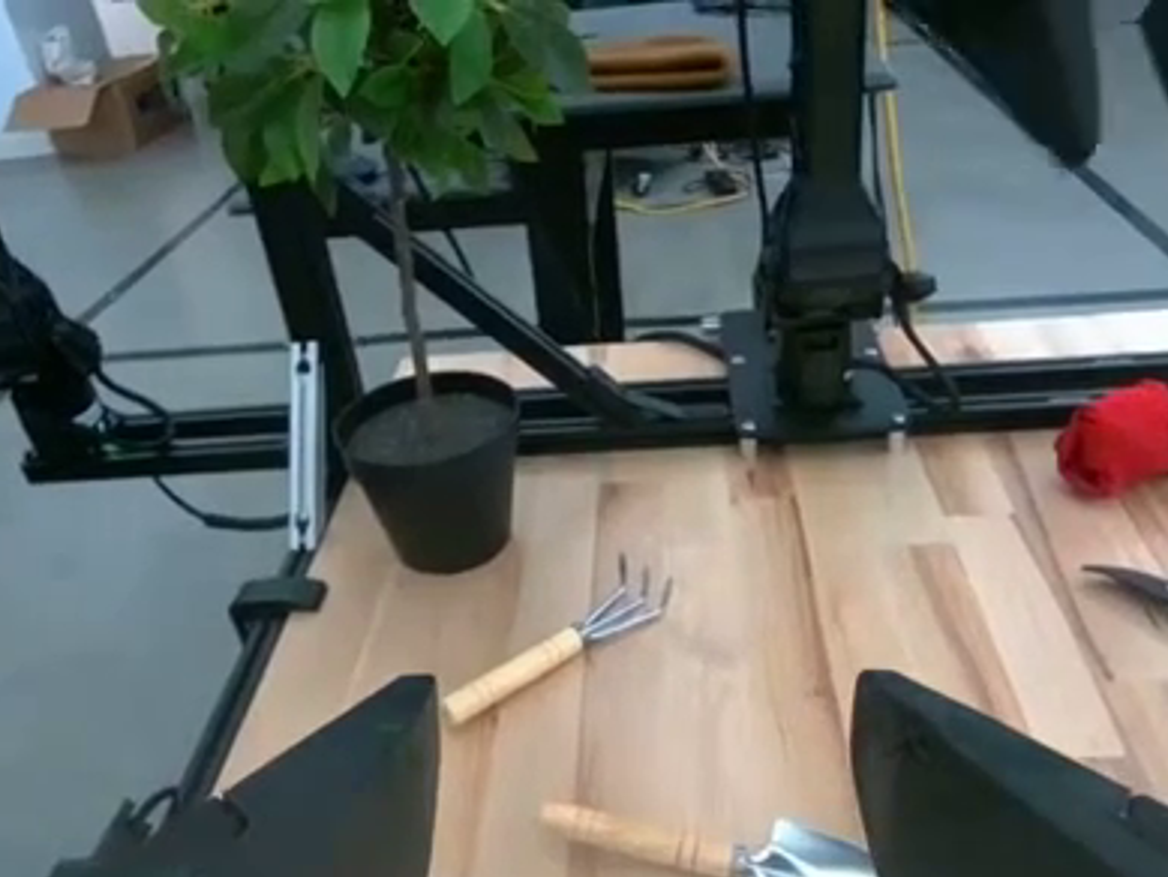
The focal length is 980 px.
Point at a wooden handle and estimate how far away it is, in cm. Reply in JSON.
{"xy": [677, 851], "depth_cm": 44.4}
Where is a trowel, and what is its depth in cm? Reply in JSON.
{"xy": [812, 872], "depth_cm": 43.4}
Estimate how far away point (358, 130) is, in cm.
43.0
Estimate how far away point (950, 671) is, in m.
0.530
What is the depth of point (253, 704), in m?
0.571
